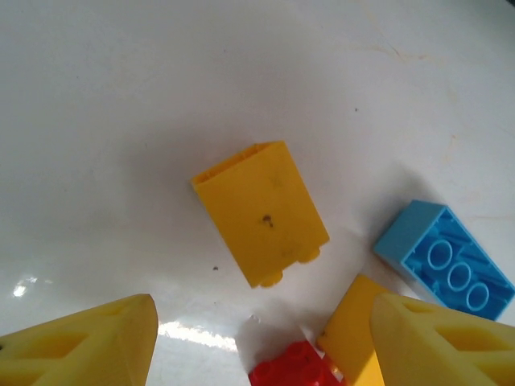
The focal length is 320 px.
1. Which should be considered farther from the gripper's fingertips, the yellow lego at (261, 211) or the blue lego at (444, 259)?
blue lego
2. Take the red lego at (294, 366) as the reference point: in the frame, is the yellow lego at (261, 211) up or down from it?
up
3. If the robot picked up the red lego at (294, 366), which horizontal direction would it need to carry it to reach the blue lego at (444, 259)?
right
